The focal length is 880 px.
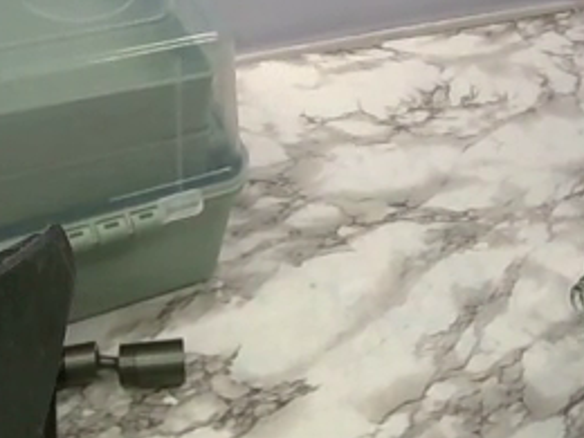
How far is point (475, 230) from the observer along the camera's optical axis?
0.68 metres

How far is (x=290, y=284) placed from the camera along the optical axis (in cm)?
63.0

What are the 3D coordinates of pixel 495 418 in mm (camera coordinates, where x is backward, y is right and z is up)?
(-572, 132, -129)

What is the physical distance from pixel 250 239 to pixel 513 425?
226 mm

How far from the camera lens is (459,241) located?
67.1 cm

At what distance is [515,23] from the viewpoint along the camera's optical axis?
2.888 ft

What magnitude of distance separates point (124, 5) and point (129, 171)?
91 millimetres

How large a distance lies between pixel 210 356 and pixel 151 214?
120mm

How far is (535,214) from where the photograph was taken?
0.70 meters

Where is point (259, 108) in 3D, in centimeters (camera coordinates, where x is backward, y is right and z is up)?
(-75.3, -2.7, 9.5)

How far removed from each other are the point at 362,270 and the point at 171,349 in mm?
158

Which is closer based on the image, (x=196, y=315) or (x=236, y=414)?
(x=236, y=414)

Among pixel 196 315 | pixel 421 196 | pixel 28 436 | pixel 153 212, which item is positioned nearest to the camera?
pixel 28 436

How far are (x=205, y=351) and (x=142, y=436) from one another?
69mm

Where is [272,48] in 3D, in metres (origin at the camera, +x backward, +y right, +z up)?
(-0.813, -0.017, 0.159)

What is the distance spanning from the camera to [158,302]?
609 millimetres

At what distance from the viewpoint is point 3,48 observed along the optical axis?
447 millimetres

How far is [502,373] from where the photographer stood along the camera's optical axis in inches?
23.46

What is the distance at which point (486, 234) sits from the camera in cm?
67.9

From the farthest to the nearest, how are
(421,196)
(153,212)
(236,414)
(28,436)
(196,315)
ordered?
1. (421,196)
2. (196,315)
3. (236,414)
4. (153,212)
5. (28,436)

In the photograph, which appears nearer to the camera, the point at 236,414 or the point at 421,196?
the point at 236,414

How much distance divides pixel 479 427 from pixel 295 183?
23.8 cm
